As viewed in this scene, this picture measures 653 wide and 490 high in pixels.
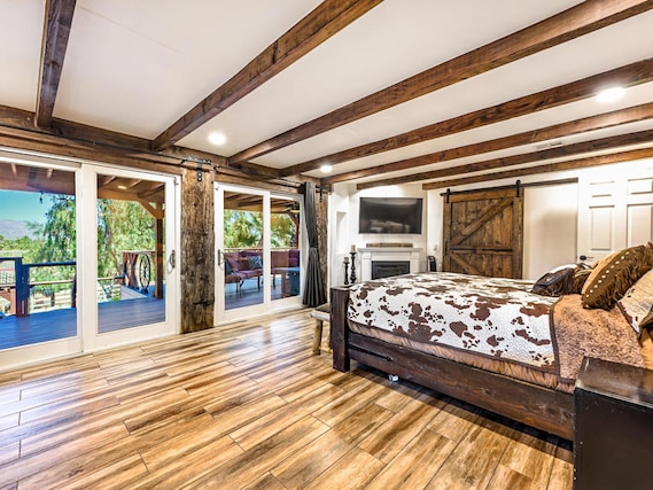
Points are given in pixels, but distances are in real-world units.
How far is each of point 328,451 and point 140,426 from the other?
127cm

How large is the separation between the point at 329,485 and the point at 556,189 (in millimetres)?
5692

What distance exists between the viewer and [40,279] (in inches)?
123

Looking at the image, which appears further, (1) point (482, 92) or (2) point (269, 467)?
(1) point (482, 92)

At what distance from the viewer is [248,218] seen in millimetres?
4764

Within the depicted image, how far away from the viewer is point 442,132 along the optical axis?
325cm

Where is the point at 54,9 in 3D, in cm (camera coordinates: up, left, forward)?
(115, 133, 142)

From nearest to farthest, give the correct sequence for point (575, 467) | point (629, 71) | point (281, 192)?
point (575, 467) → point (629, 71) → point (281, 192)

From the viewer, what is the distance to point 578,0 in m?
1.58

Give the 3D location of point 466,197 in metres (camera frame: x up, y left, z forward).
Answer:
(0.92, -2.73, 6.05)

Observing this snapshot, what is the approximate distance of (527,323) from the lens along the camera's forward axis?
192 cm

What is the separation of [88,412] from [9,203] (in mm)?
2226

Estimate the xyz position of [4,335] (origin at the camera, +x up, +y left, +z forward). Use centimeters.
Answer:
(-96, 342, 306)

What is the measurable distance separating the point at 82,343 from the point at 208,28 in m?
3.36

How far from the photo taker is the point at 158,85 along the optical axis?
2.36 m

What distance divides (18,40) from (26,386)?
8.61 ft

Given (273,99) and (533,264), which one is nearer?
(273,99)

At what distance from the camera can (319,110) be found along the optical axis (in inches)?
114

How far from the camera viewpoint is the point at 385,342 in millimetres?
2593

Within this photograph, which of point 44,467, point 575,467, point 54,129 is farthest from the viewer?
point 54,129

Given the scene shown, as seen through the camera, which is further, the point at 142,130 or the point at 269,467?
the point at 142,130

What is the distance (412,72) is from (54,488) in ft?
10.7

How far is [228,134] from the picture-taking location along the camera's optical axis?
3467mm
